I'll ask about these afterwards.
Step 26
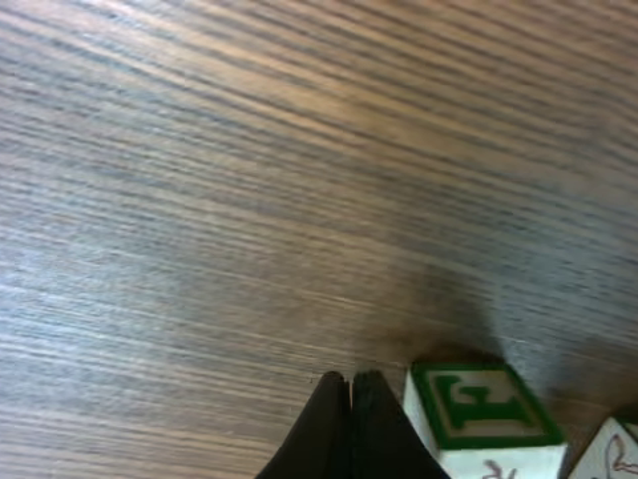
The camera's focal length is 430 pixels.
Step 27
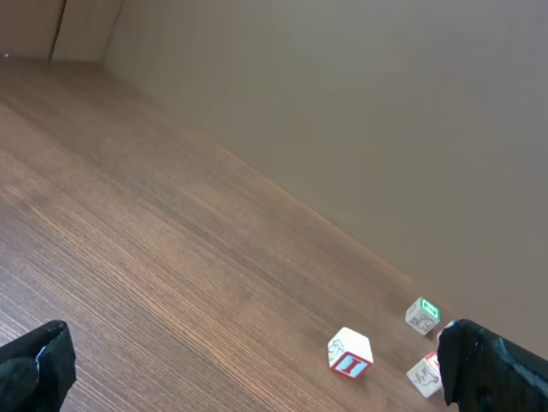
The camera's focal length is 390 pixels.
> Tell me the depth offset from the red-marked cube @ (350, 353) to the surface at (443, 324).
205mm
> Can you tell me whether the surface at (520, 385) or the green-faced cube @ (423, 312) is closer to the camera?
the surface at (520, 385)
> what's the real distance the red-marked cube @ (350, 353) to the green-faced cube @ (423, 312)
189mm
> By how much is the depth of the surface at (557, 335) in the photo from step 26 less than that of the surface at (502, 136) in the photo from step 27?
421mm
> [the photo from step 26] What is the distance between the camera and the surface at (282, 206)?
100mm
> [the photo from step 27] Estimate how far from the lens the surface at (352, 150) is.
604mm
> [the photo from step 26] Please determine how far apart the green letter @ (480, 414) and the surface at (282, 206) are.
66mm
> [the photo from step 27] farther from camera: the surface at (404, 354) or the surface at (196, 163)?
the surface at (196, 163)
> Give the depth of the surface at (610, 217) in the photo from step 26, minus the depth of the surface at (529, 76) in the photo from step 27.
-401mm
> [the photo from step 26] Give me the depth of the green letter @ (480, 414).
96mm
